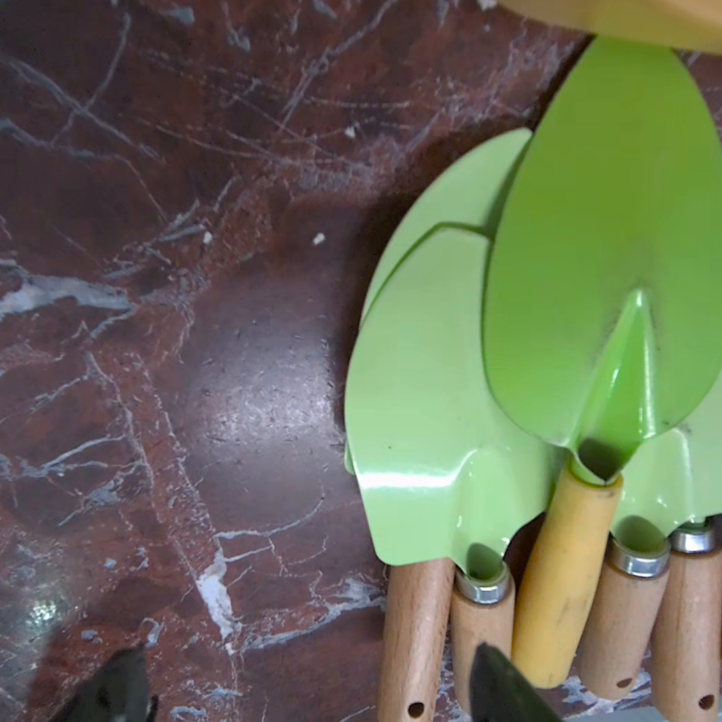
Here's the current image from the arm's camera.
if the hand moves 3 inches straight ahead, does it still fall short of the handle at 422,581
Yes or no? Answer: no
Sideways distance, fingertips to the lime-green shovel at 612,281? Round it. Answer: From here, 3 inches right.
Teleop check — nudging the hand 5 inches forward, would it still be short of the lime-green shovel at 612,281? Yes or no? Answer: no
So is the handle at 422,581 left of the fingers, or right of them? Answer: The answer is right.
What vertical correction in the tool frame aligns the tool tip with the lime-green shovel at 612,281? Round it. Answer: The lime-green shovel at 612,281 is 2 inches up.
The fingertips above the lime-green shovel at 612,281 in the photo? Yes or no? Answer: No.
